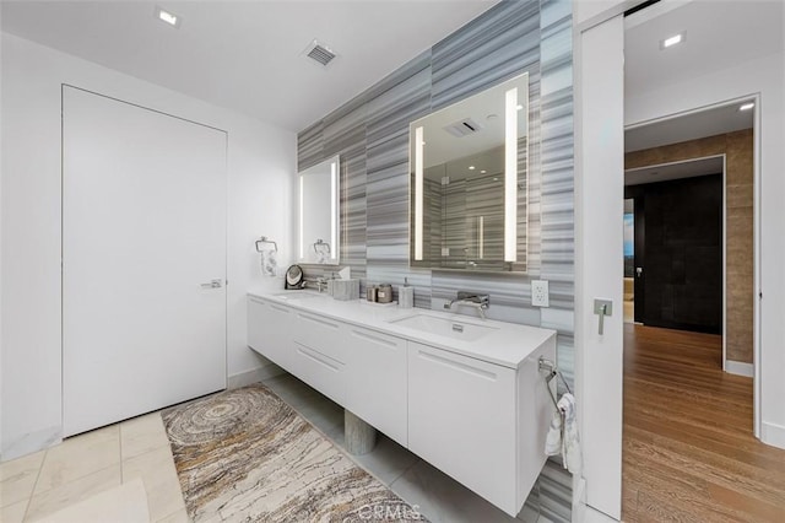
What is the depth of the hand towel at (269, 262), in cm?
294.7
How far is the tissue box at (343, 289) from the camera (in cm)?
241.4
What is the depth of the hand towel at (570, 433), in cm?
116.8
